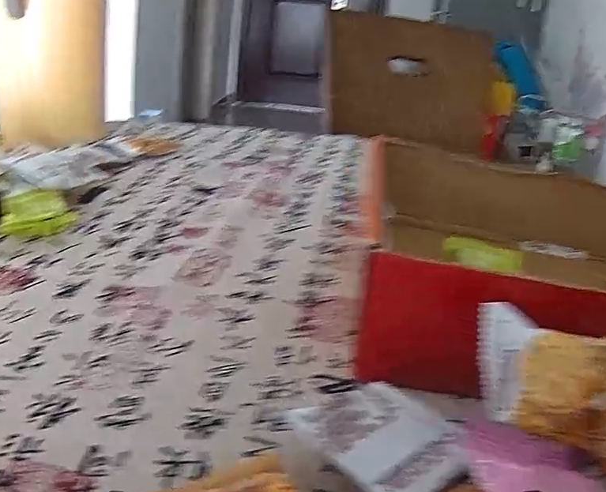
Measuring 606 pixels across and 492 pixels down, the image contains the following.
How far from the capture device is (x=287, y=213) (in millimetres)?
476

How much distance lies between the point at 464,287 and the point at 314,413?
84 millimetres

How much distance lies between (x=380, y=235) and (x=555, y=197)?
25.1 centimetres

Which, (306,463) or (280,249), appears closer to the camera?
(306,463)

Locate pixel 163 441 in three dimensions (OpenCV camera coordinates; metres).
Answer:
(-0.057, 0.078, 0.226)

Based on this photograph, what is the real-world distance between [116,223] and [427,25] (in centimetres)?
100.0

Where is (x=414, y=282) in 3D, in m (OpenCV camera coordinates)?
(0.047, 0.015, 0.247)

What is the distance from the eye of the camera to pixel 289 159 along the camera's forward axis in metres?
0.627

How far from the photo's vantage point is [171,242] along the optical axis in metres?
0.406

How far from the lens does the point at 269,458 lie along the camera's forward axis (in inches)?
7.87

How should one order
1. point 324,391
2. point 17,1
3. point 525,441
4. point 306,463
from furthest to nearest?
point 17,1
point 324,391
point 306,463
point 525,441

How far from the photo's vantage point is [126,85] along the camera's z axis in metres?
2.665

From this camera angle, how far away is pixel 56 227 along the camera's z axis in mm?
401

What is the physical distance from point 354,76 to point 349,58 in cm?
4.0

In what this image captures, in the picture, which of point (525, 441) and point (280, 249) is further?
point (280, 249)

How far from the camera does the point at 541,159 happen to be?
2.055 meters

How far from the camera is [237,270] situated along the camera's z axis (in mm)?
372

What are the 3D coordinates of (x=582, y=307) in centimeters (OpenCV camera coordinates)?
(12.3, 2.4, 23.9)

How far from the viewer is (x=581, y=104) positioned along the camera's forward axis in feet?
7.235

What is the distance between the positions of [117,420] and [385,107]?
42.57 inches

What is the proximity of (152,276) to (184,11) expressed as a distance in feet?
10.976

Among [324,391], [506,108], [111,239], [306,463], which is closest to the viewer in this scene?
[306,463]

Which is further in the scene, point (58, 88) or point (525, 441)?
point (58, 88)
